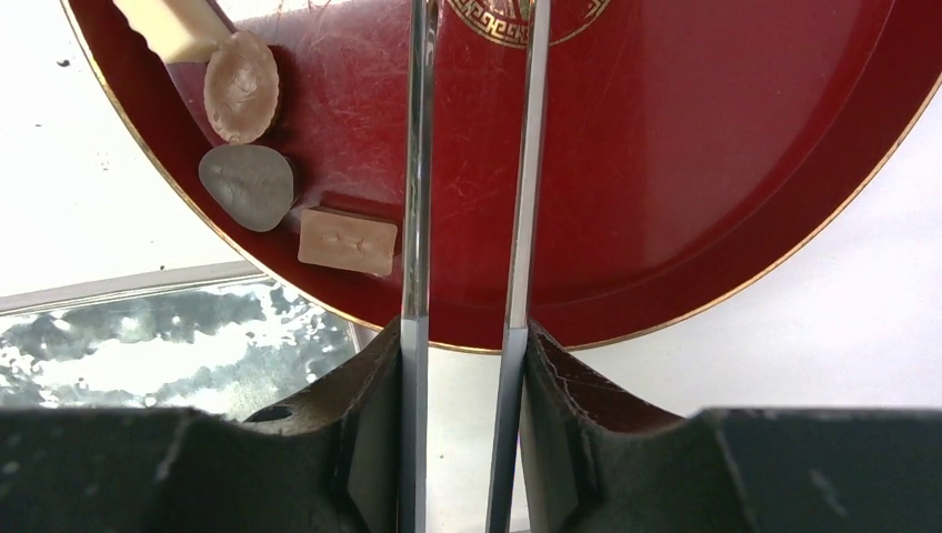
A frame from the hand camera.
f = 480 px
Need to know: does aligning with the red plate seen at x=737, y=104 require a leftward move of the jaws?
(1) Yes
(2) No
2
What's the along-axis gap between the gripper tips and the red plate?
(1) 1.7 cm
(2) 5.1 cm
(3) 8.9 cm
(4) 2.9 cm
3
